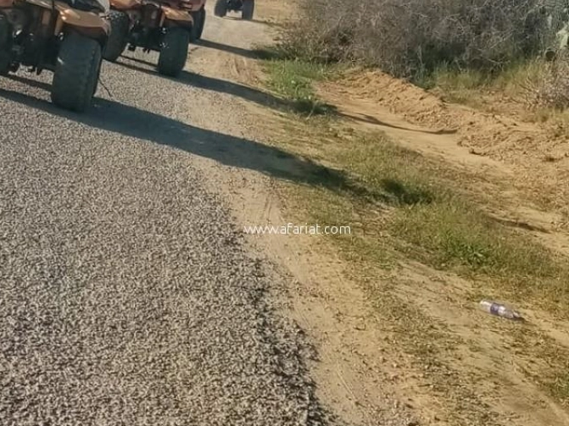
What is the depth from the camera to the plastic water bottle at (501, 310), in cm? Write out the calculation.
Edges: (479, 302), (523, 320)
Physical size across the line of sight ≈ 32.0 cm
Size in pixels = √((523 − 479)² + (320 − 302)²) = 48 px
Focal length ≈ 970 px
Distance = focal length × physical size / size in pixels = 970 × 32.0 / 48 = 646.7 cm
